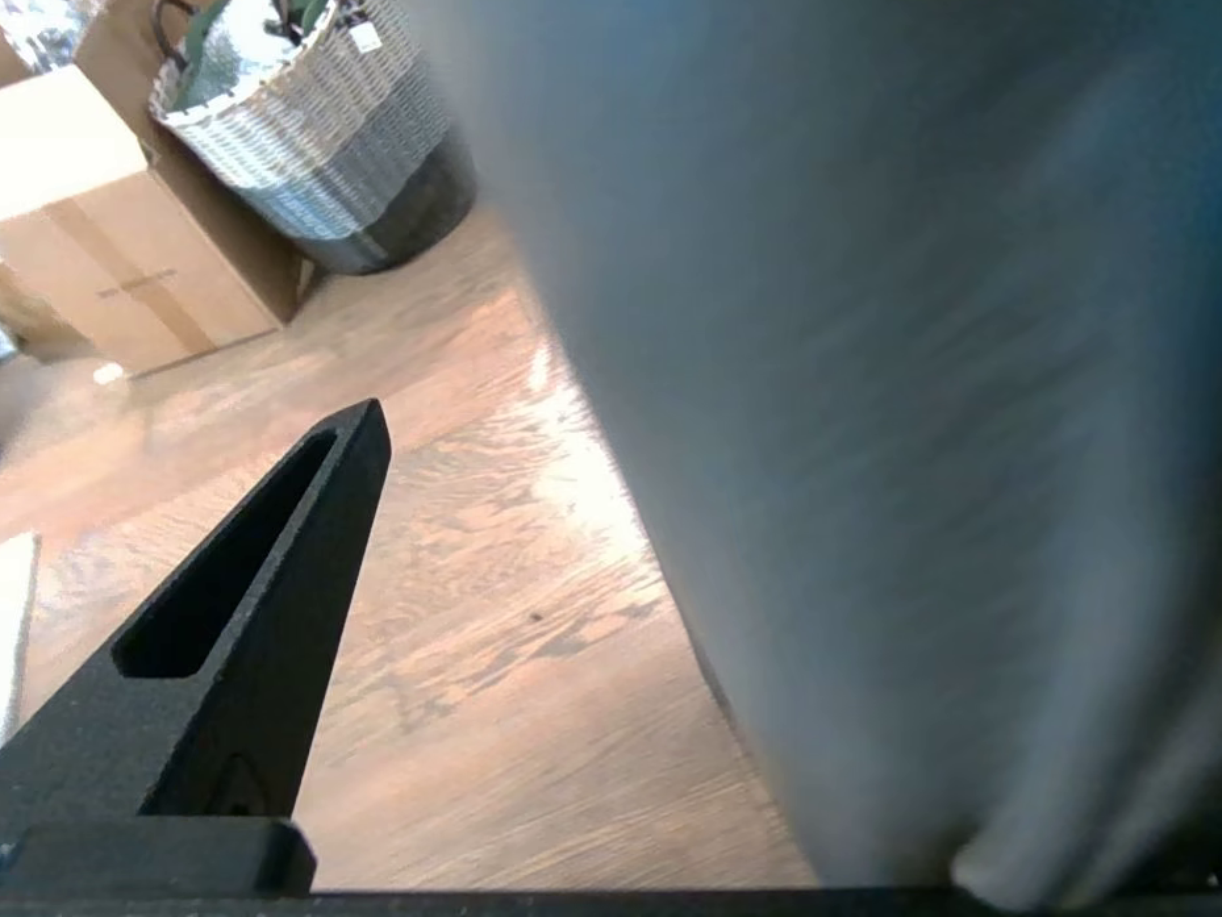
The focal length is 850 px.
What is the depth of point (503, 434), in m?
1.10
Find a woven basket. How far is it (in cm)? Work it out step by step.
Location: (328, 138)
Opposite edges: (279, 66), (371, 270)
Size in the image = sqrt((371 - 279)^2 + (270 - 66)^2) = 224 px
Real size ≈ 33.9 cm
Depth = focal length * real size / size in the image = 850 * 33.9 / 224 = 128.6 cm
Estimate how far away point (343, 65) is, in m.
1.18
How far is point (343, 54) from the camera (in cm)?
117.0
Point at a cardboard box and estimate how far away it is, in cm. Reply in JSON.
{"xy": [53, 169], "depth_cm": 114.7}
